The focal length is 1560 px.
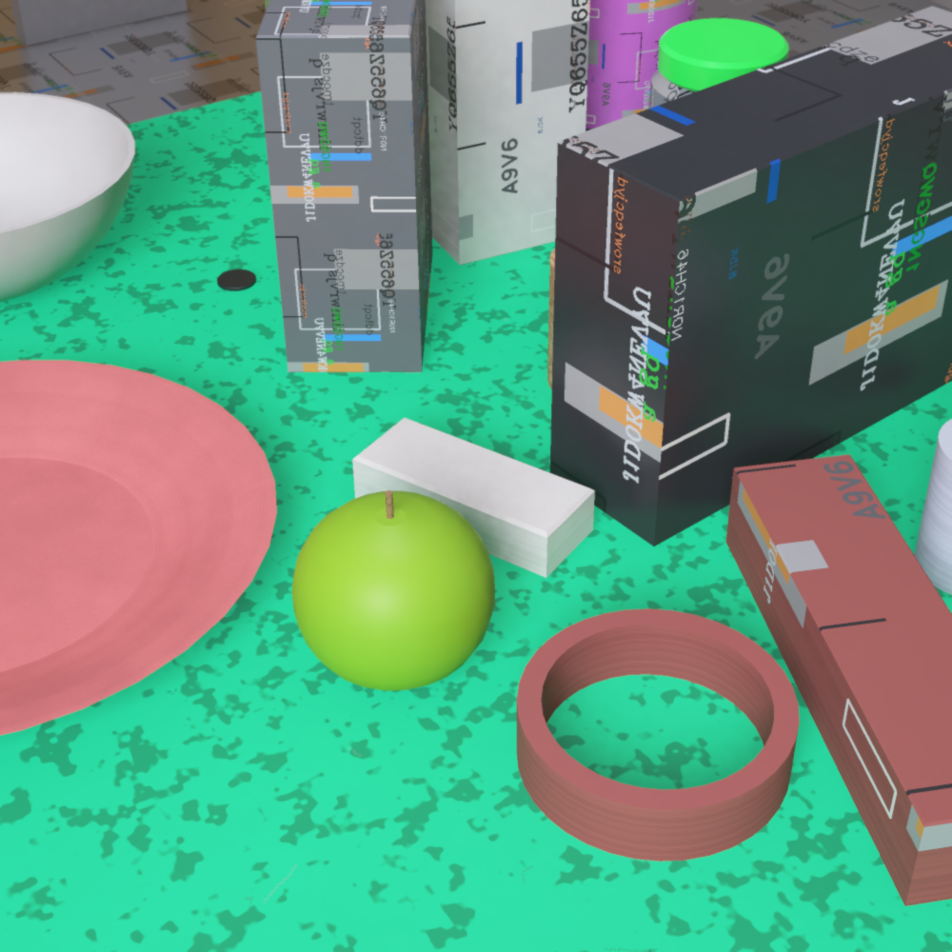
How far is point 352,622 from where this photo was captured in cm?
51.2

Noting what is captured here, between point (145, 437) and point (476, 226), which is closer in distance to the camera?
point (145, 437)

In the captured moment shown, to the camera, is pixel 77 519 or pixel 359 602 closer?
pixel 359 602

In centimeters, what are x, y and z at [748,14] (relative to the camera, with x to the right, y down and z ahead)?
(63.2, -106.9, 361.7)

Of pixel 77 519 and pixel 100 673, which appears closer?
pixel 100 673

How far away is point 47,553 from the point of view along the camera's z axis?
608mm

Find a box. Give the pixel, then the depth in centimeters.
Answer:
[349,180], 66.0 centimeters

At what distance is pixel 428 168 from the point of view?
0.77 meters

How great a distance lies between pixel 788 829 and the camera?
1.637 feet

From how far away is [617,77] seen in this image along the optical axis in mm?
816

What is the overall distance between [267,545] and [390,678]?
88mm

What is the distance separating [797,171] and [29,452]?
33.6 cm

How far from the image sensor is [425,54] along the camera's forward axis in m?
0.73

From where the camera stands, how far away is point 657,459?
1.933ft

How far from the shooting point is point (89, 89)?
10.836 ft

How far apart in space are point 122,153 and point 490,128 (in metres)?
0.19

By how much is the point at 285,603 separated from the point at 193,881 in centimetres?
13.1

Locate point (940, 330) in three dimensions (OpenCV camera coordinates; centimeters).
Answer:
(20.2, -6.3, 67.8)
